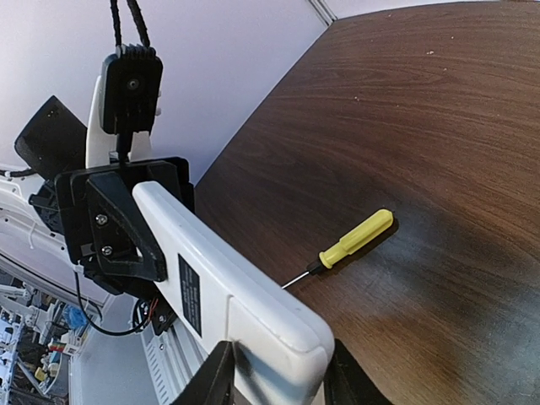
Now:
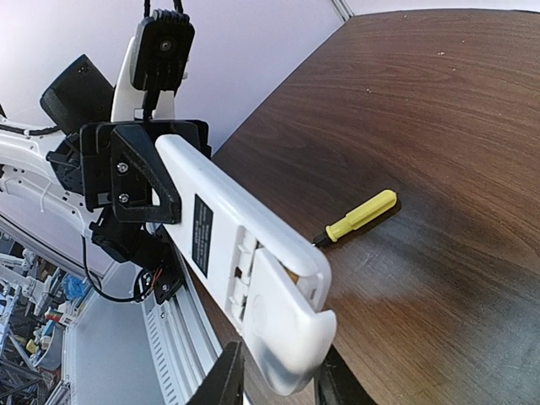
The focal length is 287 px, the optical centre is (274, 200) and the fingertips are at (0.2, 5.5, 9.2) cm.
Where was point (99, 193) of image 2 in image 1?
[82, 245]
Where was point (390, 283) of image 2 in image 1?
[390, 311]
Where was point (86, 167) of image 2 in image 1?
[65, 220]
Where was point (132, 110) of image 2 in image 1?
[107, 153]
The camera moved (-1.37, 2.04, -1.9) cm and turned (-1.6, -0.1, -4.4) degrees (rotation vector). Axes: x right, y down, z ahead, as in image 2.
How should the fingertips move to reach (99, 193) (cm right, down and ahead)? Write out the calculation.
Match in image 1: (82, 245)
Lens distortion: too large to triangulate
Depth by eye ≈ 18.2 cm
Right of the camera ≈ -12.7 cm
Down from the camera ≈ -0.5 cm
From the fingertips = (right, down, depth) - fingertips = (-12.7, -0.5, 18.2) - (0.2, 5.5, 9.2) = (-12.9, -6.0, 9.0) cm
Between the fingers? no
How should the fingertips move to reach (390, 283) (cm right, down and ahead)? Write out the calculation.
Match in image 1: (390, 311)
Lens distortion: too large to triangulate
Depth by eye ≈ 23.9 cm
Right of the camera ≈ 10.6 cm
Down from the camera ≈ 7.5 cm
From the fingertips = (right, down, depth) - fingertips = (10.6, 7.5, 23.9) - (0.2, 5.5, 9.2) = (10.4, 2.0, 14.7) cm
Between the fingers? no
